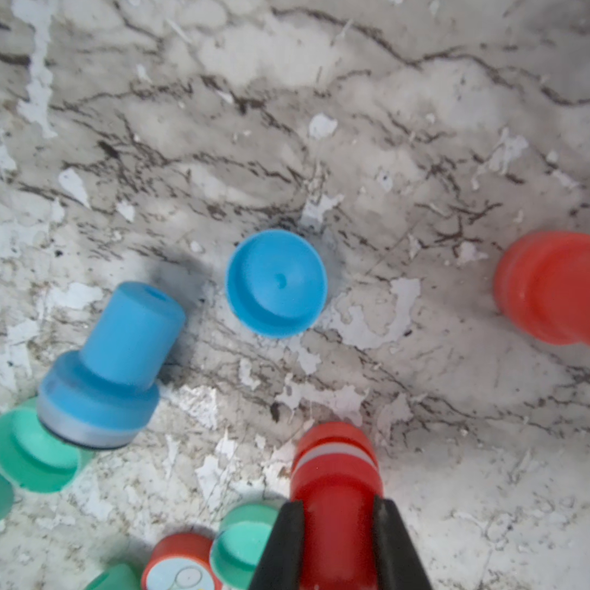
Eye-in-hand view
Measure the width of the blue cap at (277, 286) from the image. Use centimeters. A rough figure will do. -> 3 centimeters.
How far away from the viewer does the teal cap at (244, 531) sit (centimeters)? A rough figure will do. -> 12 centimeters.
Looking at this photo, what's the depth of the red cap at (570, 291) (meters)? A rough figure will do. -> 0.08 meters.
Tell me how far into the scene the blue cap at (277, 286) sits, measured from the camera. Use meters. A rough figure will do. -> 0.10 meters.
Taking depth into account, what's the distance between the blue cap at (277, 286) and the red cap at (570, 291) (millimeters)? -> 70 millimeters.
